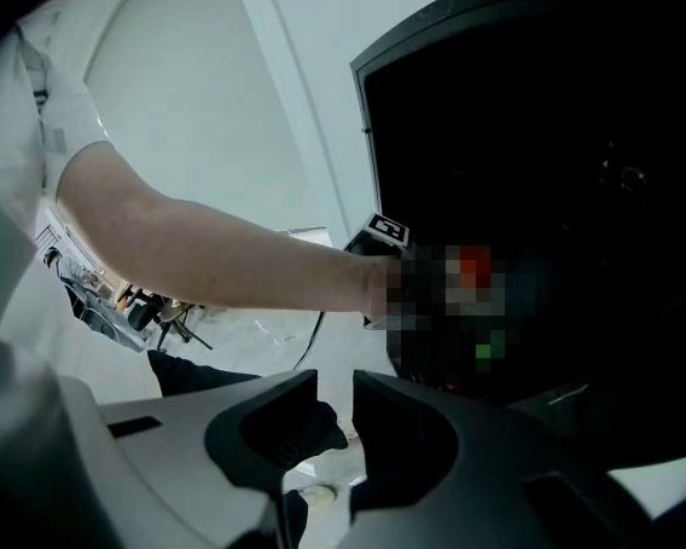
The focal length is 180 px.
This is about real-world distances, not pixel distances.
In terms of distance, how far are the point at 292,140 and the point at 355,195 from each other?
403mm

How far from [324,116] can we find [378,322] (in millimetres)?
699

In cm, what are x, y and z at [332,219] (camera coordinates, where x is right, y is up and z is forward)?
(-4.8, 26.0, 84.5)

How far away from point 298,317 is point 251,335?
397 millimetres

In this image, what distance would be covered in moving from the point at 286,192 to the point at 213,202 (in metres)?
0.60

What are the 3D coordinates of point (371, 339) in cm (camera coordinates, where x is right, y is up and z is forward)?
(16.4, -37.1, 100.2)

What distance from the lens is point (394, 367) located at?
2.738 ft

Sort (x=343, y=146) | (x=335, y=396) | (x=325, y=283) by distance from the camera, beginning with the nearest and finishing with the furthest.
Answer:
(x=325, y=283) < (x=343, y=146) < (x=335, y=396)

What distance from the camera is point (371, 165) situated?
0.29 metres

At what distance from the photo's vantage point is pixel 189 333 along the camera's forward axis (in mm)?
1059

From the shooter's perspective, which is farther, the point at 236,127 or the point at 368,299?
the point at 236,127

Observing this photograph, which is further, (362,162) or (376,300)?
(362,162)

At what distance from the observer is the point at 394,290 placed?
0.708ft

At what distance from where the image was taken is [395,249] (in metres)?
0.23

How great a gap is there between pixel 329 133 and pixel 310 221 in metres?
0.54

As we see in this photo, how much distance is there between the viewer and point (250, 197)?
99.3 centimetres

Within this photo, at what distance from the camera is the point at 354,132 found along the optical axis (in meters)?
0.56

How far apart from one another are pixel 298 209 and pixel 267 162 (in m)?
0.30

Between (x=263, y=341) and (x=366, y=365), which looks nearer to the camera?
(x=366, y=365)

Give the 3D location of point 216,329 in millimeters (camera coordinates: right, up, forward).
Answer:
(-1105, -471, 1361)

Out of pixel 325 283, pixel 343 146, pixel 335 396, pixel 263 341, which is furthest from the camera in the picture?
pixel 263 341

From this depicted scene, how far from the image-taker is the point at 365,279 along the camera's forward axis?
206 mm

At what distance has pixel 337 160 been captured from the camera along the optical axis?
2.108 feet
